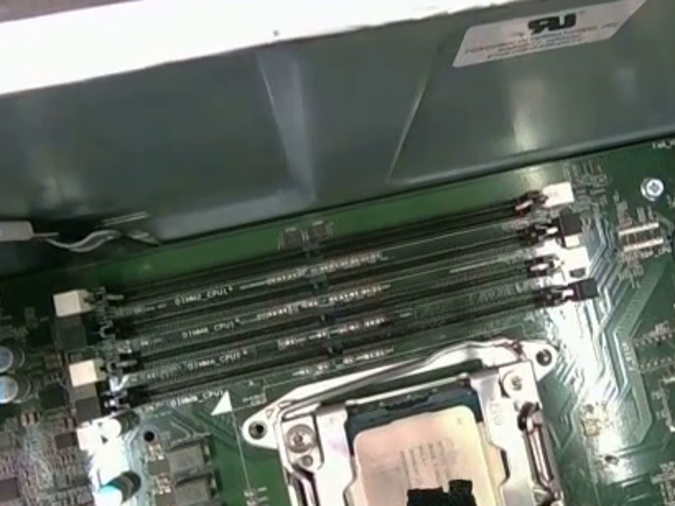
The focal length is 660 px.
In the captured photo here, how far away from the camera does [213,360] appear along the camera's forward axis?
0.207 meters

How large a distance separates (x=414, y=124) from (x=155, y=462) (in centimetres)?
13.1

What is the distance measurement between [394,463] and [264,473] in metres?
0.040

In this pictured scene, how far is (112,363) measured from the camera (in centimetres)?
19.5

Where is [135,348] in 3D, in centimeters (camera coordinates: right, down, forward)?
(-6.0, 2.9, 20.3)

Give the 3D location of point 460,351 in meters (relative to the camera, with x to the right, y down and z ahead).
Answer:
(0.039, 0.032, 0.206)

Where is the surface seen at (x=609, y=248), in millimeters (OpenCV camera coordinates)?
(92, -2, 213)

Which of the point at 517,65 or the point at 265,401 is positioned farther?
the point at 265,401

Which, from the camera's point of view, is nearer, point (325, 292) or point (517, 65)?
point (517, 65)

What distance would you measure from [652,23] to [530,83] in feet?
0.088

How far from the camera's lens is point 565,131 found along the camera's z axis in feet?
0.590

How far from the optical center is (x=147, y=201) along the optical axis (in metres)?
0.170

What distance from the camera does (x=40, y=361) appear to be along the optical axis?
20.7cm

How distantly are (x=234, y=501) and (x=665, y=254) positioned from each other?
162 mm

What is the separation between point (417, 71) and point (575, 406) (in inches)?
5.54

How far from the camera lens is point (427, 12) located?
0.065m

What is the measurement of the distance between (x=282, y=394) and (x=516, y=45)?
13.5 cm

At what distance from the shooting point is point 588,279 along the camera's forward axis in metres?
0.195

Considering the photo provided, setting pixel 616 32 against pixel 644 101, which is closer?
pixel 616 32

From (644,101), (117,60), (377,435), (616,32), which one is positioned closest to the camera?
(117,60)

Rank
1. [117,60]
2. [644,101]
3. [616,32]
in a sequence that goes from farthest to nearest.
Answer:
1. [644,101]
2. [616,32]
3. [117,60]

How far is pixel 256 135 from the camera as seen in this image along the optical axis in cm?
13.1

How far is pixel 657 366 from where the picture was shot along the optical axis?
20.9cm
